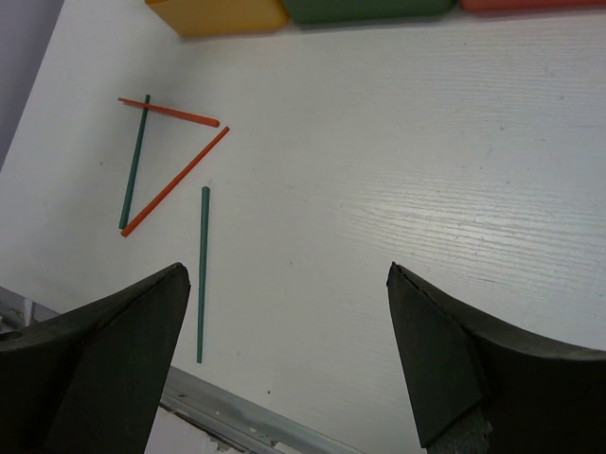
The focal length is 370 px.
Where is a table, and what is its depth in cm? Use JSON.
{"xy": [427, 142], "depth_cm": 33.0}
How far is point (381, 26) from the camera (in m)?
0.379
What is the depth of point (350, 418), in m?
0.303
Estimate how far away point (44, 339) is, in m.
0.073
